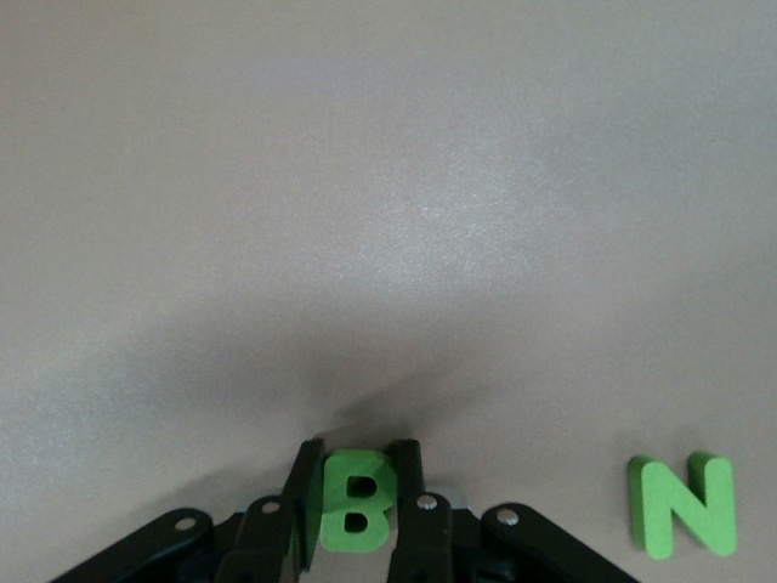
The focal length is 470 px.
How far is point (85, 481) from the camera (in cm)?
17.7
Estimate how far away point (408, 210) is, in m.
0.17
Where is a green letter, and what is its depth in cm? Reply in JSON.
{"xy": [702, 507], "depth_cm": 16.5}
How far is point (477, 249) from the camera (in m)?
0.17
